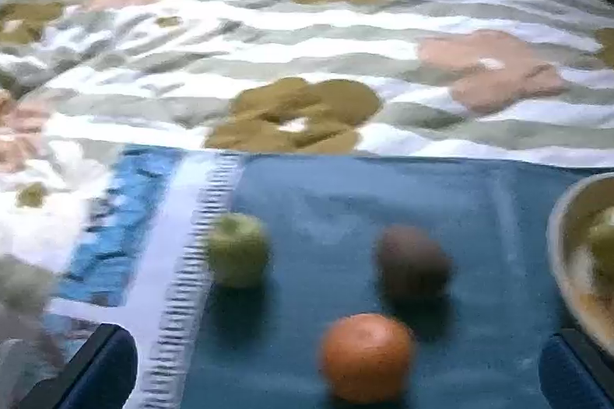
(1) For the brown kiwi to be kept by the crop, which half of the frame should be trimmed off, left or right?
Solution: Left.
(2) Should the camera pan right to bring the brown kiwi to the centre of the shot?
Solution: Yes.
